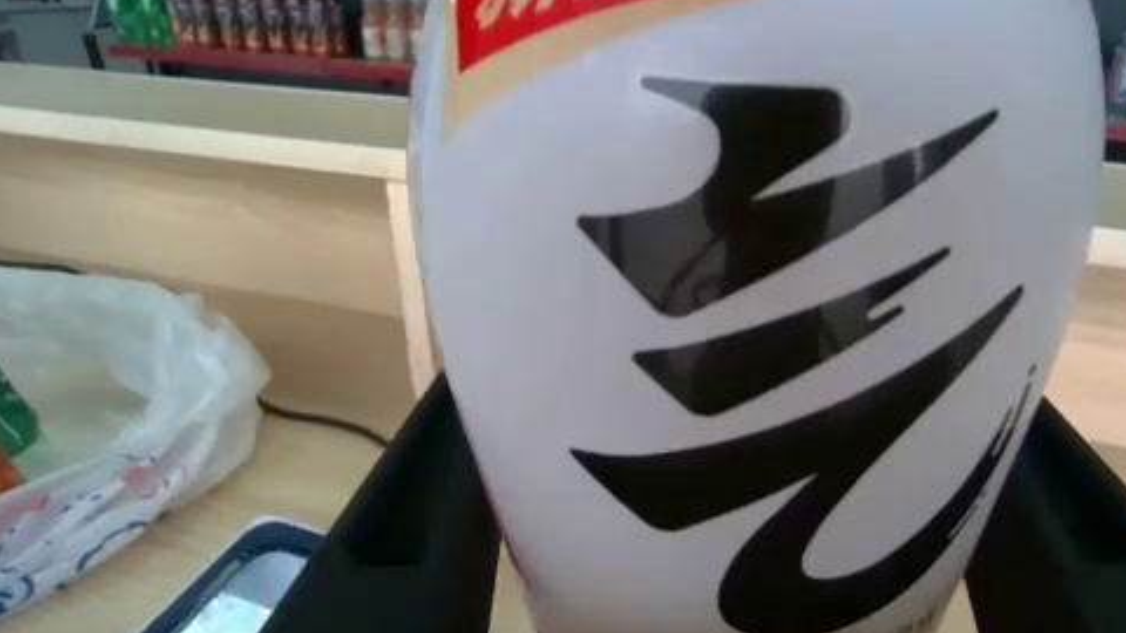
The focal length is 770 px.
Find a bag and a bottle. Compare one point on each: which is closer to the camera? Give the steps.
Bag: at (139, 373), depth ≈ 46.7 cm
Bottle: at (749, 376), depth ≈ 6.6 cm
Comparison: 6.6 < 46.7
Closer: bottle
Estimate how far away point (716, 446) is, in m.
0.07
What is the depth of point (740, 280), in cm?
6.2
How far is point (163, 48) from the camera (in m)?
2.05
